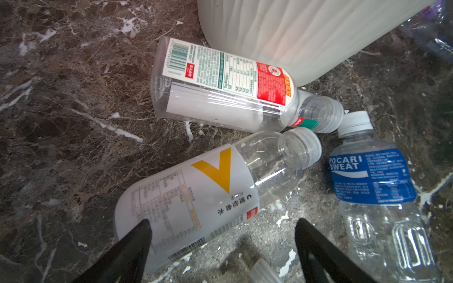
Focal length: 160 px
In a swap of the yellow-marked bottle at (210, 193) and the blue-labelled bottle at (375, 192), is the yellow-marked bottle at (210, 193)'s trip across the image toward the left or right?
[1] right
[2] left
[1] right
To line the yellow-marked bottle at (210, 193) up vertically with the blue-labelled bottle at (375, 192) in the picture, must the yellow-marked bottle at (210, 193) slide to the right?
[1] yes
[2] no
[1] yes
